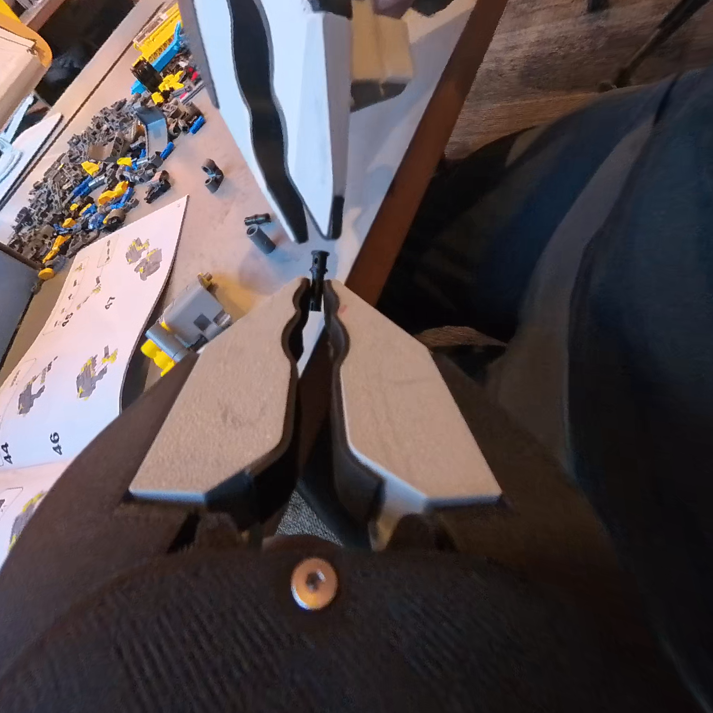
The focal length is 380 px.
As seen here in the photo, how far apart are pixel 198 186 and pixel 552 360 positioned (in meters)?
0.259

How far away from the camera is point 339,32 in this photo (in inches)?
3.95

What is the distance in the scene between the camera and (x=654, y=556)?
126 mm

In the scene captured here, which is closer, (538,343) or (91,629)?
(91,629)

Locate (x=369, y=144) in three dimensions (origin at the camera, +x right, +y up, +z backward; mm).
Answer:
(7, 116, -196)

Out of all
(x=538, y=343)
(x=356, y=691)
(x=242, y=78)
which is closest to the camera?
(x=356, y=691)

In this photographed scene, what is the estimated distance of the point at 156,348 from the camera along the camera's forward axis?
16.8cm

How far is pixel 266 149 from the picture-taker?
0.446ft

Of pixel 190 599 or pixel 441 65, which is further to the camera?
pixel 441 65

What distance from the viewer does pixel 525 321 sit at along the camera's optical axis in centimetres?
25.9

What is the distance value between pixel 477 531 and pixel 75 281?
1.082 feet

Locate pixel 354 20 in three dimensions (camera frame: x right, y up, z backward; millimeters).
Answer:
(0, 113, -116)

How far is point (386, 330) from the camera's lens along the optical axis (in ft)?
0.345

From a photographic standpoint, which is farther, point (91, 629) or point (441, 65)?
point (441, 65)

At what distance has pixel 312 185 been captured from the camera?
0.124 m

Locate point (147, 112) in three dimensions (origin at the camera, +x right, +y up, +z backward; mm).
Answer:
(-180, 212, -291)

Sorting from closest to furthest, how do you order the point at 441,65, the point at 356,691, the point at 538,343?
the point at 356,691 → the point at 441,65 → the point at 538,343

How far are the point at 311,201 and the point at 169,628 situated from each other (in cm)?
11.9

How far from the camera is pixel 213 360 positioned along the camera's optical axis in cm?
9.1

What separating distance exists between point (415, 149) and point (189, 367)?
164 millimetres

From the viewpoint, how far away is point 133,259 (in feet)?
0.824

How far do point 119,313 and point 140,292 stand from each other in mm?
18

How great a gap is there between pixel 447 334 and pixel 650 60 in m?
0.834
